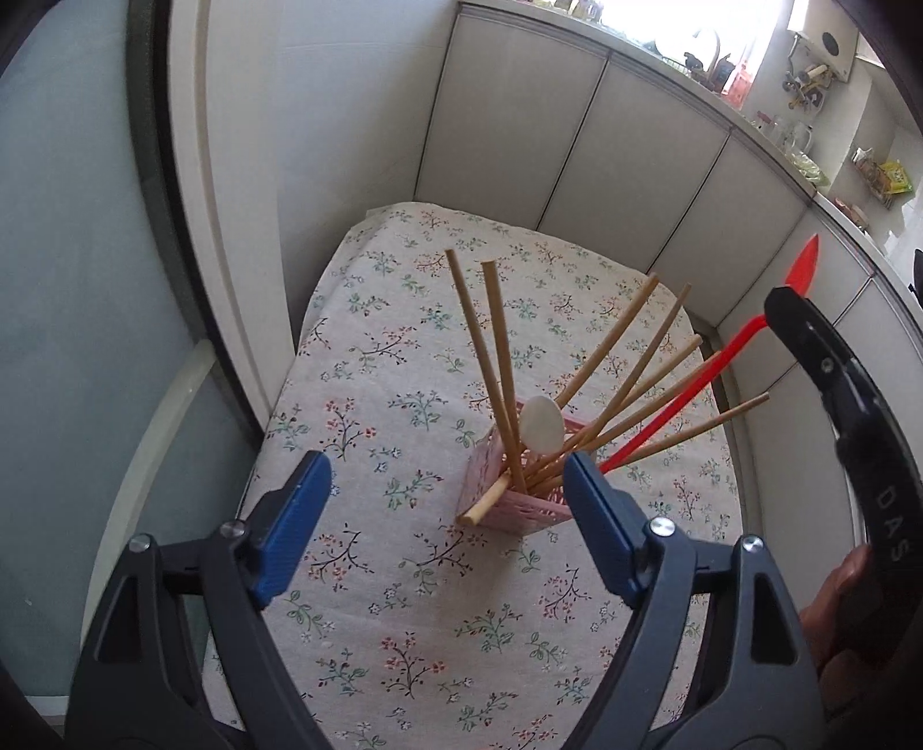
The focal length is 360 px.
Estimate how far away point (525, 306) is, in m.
0.469
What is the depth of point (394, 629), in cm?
21.5
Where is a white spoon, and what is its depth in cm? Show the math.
Pixel: (541, 427)
Edge pixels: (518, 426), (565, 426)
Size in the image = 565 − 518 = 47 px
Actual size ≈ 2.8 cm
Depth = focal length × actual size / size in the image = 360 × 2.8 / 47 = 21.4 cm
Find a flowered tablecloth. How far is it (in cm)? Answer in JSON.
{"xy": [375, 347], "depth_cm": 37.2}
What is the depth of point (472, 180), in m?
0.938
